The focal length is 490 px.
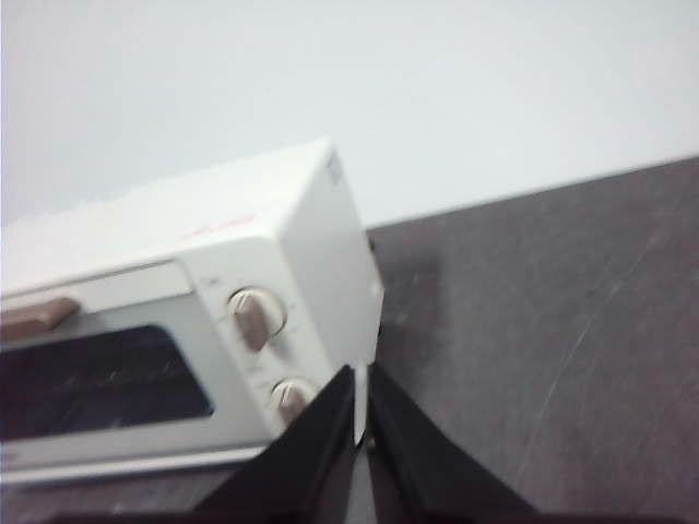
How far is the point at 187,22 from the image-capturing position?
0.65 metres

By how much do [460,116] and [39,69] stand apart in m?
0.59

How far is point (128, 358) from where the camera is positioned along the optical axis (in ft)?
1.18

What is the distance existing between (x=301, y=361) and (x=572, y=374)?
217 millimetres

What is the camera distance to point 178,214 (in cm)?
35.8

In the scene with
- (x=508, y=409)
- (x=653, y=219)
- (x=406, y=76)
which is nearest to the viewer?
(x=508, y=409)

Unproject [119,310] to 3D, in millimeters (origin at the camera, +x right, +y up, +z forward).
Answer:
(-153, -32, 317)

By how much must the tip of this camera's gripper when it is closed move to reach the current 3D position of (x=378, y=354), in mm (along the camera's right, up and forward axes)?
(19, -62, 356)

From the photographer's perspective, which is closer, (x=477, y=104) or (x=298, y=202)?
(x=298, y=202)

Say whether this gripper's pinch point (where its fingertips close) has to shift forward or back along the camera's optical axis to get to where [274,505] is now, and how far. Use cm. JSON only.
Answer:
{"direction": "back", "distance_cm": 5.7}

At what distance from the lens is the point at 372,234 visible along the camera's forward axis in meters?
0.73

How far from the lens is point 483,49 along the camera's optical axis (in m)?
0.63

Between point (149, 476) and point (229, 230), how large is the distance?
0.855ft

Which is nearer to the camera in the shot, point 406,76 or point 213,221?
point 213,221

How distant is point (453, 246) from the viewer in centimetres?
62.9

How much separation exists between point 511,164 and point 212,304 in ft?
1.71

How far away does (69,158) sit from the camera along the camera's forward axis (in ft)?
2.49

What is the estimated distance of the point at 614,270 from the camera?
490mm

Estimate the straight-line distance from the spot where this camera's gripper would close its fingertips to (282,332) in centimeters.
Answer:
19.0

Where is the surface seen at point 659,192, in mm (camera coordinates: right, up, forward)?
(365, 82, 601)

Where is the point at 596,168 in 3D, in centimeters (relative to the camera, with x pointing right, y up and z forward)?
(33.1, 12.7, 68.6)

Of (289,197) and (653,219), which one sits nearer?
(289,197)

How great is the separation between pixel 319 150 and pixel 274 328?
0.575ft

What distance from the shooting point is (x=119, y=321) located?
0.32 m

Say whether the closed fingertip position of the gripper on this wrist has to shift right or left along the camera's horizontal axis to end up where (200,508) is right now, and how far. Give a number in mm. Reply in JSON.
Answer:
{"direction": "left", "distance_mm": 22}

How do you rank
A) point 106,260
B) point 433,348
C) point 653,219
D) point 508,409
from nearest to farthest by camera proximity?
point 106,260, point 508,409, point 433,348, point 653,219
